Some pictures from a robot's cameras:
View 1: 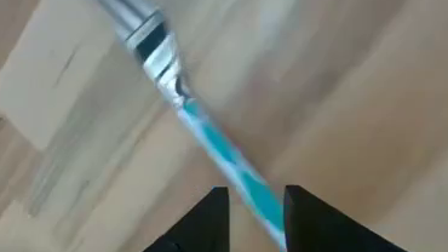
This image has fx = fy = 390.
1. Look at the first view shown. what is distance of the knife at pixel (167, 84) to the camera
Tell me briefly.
Around 17.2 centimeters.
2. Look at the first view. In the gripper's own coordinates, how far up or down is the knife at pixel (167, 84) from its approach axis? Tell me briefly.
Moving 1.8 centimeters up aligns it.
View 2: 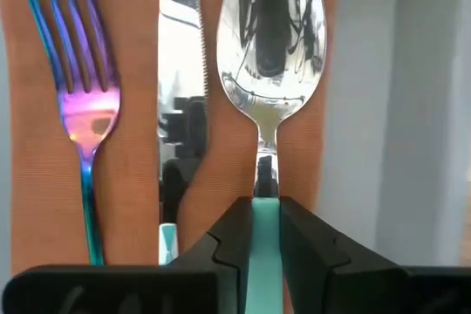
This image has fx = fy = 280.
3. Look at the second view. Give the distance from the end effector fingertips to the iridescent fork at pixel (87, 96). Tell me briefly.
approx 8.0 centimeters
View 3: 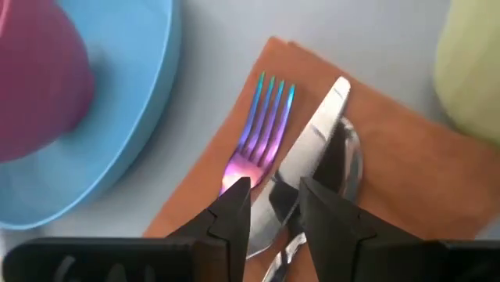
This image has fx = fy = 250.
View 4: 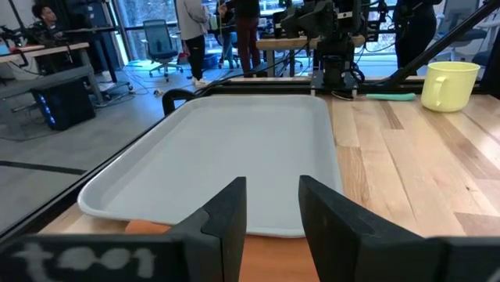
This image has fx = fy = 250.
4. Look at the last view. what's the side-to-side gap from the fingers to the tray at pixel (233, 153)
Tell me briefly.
4.3 centimeters left, more or less.
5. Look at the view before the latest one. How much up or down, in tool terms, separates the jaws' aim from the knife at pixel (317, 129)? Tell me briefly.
Nudge it 2.1 centimeters up.
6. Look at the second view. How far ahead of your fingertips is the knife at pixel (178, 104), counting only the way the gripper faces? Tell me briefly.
1.0 centimeters forward.
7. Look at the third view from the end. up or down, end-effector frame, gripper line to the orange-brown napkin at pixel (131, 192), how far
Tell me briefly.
It's 0.4 centimeters up.
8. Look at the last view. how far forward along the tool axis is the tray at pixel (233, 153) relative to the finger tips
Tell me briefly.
Something like 31.8 centimeters.
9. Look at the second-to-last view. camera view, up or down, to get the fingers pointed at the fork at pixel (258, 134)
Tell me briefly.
It's up.
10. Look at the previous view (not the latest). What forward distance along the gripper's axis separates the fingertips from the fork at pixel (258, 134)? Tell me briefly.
3.4 centimeters more.
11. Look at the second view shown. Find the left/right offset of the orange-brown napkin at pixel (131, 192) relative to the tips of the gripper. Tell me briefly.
Close to 5.2 centimeters left.
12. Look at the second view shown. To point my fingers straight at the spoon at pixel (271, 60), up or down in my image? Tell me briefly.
Nudge it up.
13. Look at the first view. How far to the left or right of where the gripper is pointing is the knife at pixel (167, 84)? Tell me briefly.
Roughly 3.5 centimeters left.
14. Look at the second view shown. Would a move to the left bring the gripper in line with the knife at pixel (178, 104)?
yes
